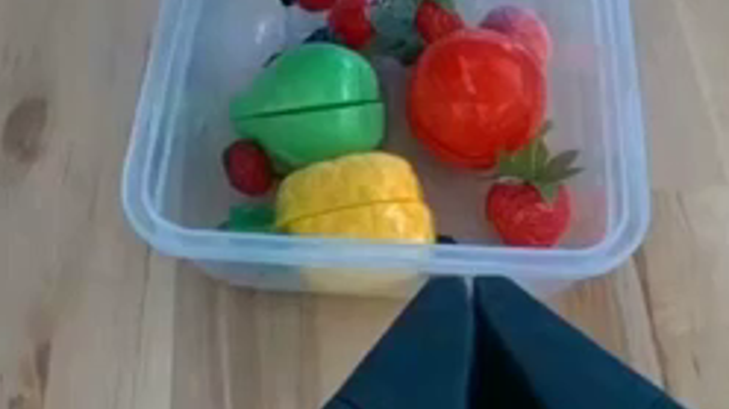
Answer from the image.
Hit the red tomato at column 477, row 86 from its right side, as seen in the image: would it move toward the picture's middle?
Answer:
yes
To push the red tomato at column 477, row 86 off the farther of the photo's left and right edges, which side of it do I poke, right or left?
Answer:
right
